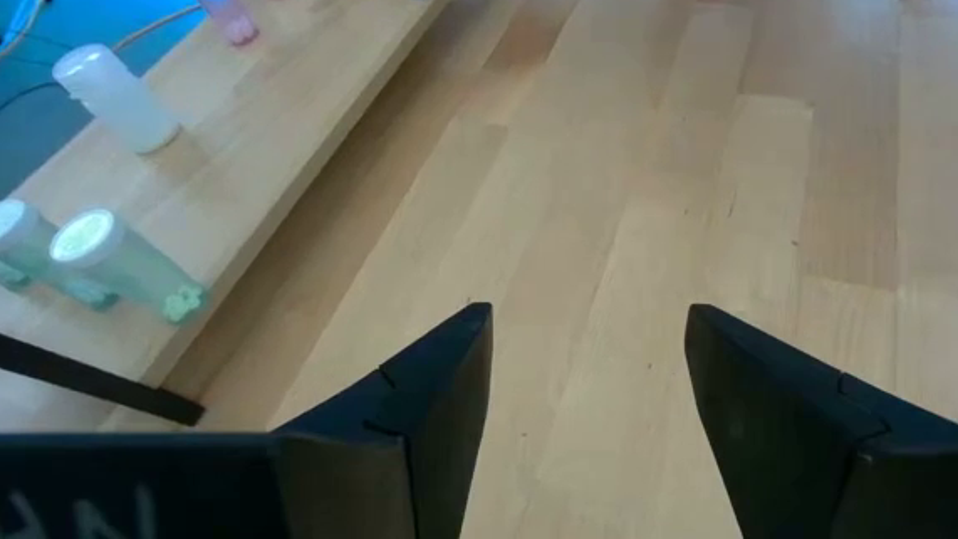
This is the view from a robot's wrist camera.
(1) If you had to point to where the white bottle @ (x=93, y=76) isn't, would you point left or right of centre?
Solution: Right.
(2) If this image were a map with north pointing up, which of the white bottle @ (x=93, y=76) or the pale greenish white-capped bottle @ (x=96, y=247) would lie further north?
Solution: The white bottle.
